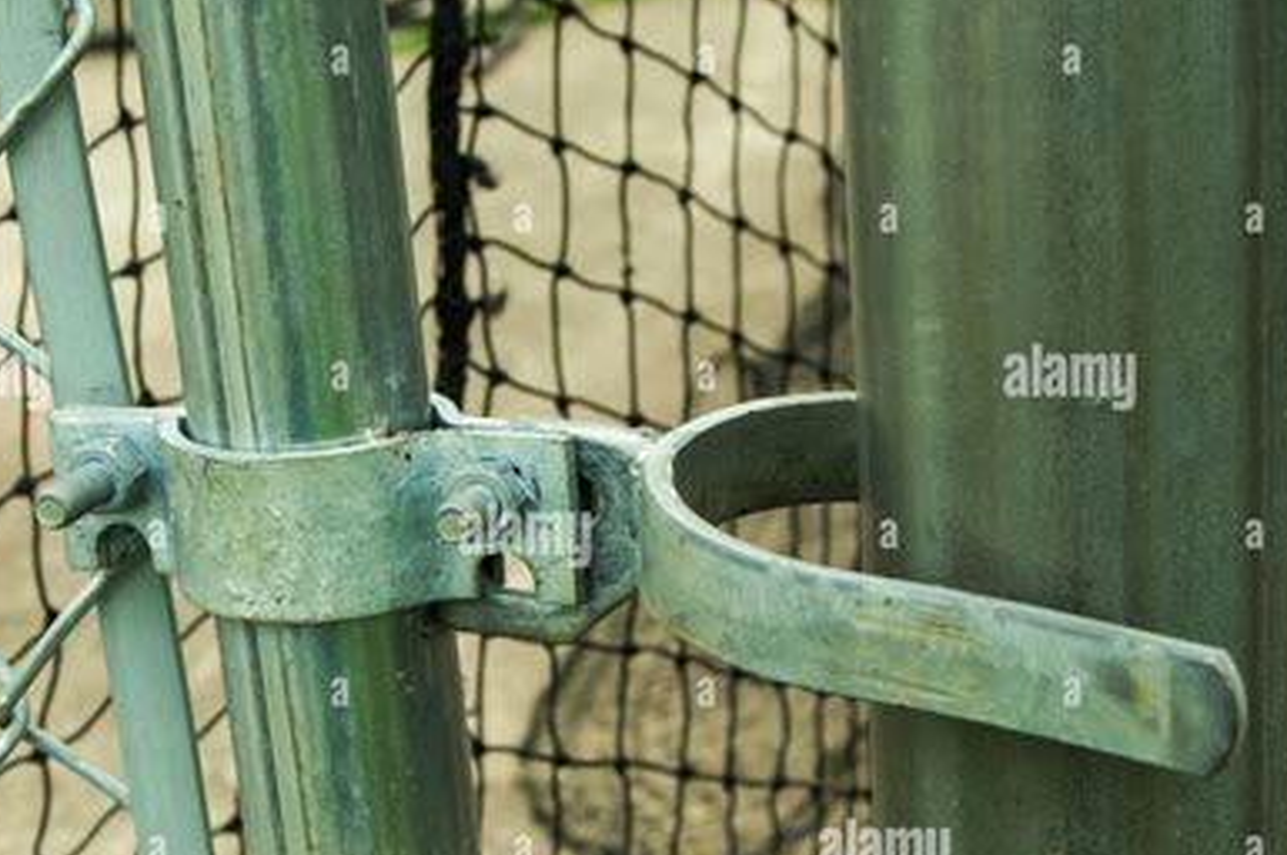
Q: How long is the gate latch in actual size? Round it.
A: 18 cm.
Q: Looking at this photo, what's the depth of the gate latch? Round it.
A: 59 cm.
